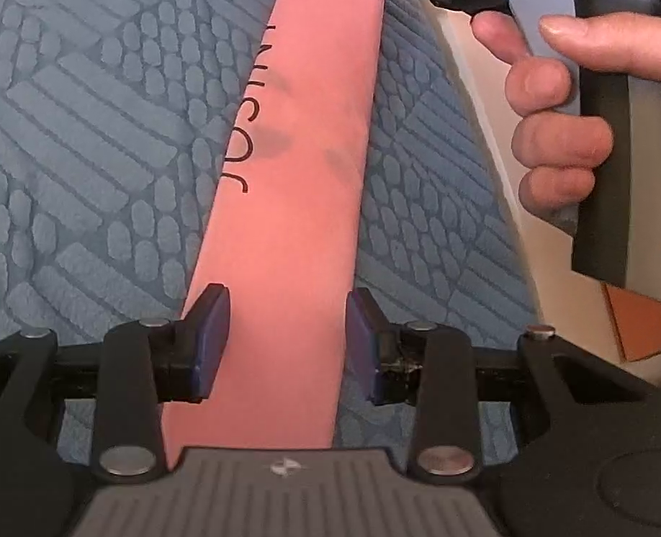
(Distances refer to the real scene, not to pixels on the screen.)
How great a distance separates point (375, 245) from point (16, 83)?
0.519 ft

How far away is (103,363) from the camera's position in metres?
0.085

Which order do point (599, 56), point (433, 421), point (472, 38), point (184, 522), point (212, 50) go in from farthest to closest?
point (472, 38)
point (212, 50)
point (599, 56)
point (433, 421)
point (184, 522)

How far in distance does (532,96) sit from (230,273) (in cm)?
12.6

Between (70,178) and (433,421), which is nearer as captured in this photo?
(433,421)

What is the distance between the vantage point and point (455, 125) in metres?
0.273

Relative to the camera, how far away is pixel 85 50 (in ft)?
0.609

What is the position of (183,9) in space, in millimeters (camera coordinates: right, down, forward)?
(-66, -116, 215)

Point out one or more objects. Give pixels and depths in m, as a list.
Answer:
- long pink rolled mat (297, 127): 0.187 m

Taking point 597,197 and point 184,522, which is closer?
point 184,522

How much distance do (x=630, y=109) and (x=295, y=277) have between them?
5.16 inches

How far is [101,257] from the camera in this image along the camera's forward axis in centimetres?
16.8

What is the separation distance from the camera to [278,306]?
0.519 ft

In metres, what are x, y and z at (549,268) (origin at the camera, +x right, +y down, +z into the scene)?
(0.120, 0.004, 0.277)

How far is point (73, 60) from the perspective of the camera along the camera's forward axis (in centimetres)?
18.2

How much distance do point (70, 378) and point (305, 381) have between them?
0.074 metres

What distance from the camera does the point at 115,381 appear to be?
0.262ft

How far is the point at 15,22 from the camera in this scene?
0.172 m
